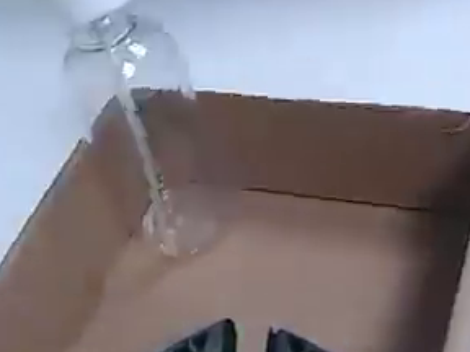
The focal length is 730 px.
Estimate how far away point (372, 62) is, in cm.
44.0
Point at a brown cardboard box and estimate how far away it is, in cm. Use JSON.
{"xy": [359, 240], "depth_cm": 33.1}
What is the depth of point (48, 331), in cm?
29.7
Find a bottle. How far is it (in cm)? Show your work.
Location: (124, 62)
Endpoints: (69, 82), (167, 33)
Apparent span = sqrt((167 - 69)**2 + (82 - 33)**2) = 110 px
Actual span ~ 4.0 cm
Depth = focal length * actual span / apparent span = 730 * 4.0 / 110 = 26.5 cm
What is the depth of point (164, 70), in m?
0.271
